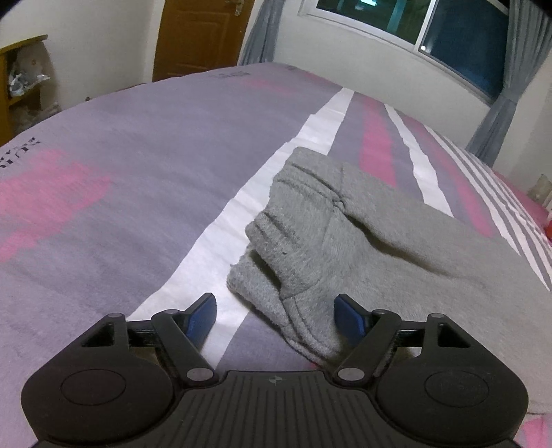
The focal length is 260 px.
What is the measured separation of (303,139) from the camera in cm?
32.3

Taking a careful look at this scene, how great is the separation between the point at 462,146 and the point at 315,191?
2034 millimetres

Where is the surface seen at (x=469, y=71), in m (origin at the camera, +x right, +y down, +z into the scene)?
(1.380, -1.233, 1.178)

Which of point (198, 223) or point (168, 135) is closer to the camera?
point (198, 223)

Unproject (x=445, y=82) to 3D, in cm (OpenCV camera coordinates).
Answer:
(116.3, -110.9, 128.1)

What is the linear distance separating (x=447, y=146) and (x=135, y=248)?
0.99 m

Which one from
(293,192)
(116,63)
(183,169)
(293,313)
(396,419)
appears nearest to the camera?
(396,419)

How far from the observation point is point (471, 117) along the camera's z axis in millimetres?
1358

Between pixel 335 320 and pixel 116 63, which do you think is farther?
pixel 116 63

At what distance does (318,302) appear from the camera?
13.4cm

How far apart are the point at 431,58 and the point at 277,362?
6.666 ft

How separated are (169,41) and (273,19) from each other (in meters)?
0.84

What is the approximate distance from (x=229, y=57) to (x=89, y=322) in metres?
1.91

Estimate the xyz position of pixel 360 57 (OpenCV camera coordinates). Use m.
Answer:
(0.526, -1.216, 1.346)

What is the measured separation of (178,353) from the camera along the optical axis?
2.71 inches

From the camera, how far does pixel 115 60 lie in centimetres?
123.3

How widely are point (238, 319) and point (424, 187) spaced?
33.4 centimetres

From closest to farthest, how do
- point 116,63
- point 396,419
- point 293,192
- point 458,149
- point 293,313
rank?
1. point 396,419
2. point 293,313
3. point 293,192
4. point 458,149
5. point 116,63

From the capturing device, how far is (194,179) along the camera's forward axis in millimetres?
198

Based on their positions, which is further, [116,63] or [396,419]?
[116,63]

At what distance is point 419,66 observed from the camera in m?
1.28

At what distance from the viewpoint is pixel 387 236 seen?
17.6 centimetres

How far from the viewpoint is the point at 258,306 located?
130mm
